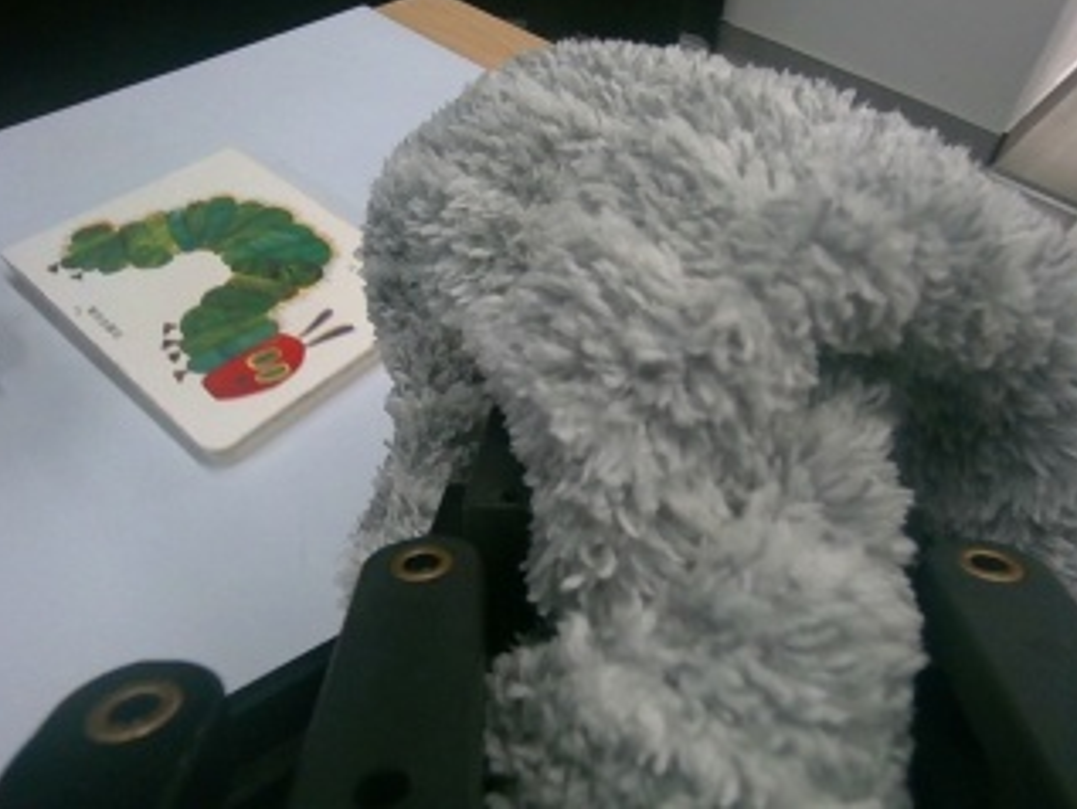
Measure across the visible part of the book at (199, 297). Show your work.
Real size ≈ 13.0 cm
Endpoints: (105, 366), (322, 208)
Size in the image = sqrt((322 - 105)^2 + (366 - 208)^2) = 268 px
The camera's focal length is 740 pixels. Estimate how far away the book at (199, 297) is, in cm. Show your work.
Depth = focal length * real size / size in the image = 740 * 13.0 / 268 = 35.9 cm
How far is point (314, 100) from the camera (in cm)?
48.3
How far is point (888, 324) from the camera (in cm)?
7.5
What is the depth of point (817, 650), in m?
0.065
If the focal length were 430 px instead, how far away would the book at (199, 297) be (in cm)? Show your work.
Depth = focal length * real size / size in the image = 430 * 13.0 / 268 = 20.9 cm
